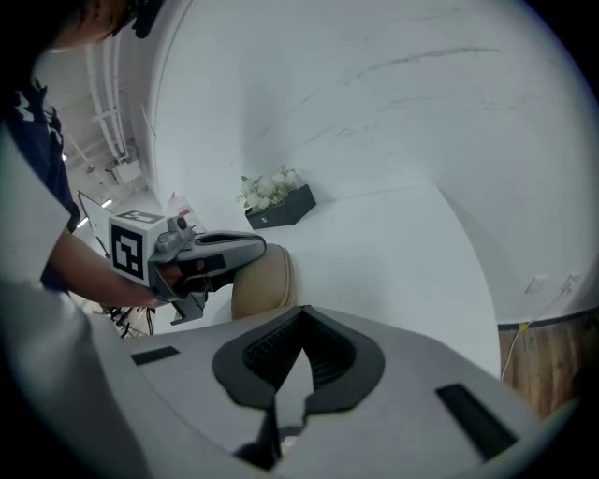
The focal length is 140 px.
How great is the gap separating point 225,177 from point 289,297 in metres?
0.80

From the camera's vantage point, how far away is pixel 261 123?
409 millimetres

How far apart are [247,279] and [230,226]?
102.0cm

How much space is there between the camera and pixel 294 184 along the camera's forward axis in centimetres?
49.8

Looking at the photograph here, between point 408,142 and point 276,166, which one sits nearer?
point 408,142

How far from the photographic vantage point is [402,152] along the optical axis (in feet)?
0.89

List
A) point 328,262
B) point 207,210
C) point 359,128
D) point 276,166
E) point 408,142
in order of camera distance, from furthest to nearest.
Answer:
point 207,210, point 276,166, point 359,128, point 408,142, point 328,262

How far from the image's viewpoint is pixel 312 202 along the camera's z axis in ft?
1.59

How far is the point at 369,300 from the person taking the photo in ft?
0.45

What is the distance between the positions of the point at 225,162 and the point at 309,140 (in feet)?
1.63

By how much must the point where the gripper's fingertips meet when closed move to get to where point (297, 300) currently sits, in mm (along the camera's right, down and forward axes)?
(0, 32, 73)

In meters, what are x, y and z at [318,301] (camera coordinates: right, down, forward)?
(0.020, 0.079, 0.165)

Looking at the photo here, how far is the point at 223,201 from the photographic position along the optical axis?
87.1 cm

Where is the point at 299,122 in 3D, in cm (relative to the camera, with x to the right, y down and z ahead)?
(-1.0, -34.3, 35.2)

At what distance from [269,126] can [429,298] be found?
0.58 meters

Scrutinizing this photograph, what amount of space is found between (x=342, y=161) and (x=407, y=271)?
0.34m

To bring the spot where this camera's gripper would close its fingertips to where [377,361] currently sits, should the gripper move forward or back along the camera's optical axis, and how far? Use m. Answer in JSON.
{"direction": "back", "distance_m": 0.066}

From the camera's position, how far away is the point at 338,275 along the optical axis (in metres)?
0.19

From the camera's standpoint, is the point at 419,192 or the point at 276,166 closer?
the point at 419,192

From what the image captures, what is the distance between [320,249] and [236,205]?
73.0 cm

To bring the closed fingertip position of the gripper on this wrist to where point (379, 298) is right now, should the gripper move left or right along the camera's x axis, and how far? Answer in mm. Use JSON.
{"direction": "right", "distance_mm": 90}

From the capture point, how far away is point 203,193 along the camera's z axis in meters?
0.98

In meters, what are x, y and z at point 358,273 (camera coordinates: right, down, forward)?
(0.074, 0.048, 0.176)

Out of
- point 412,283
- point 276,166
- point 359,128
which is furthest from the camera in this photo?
point 276,166

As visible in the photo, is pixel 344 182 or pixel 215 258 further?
pixel 344 182

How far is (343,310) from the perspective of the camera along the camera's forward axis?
0.14 m

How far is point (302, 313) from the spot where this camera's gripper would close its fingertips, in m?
0.01
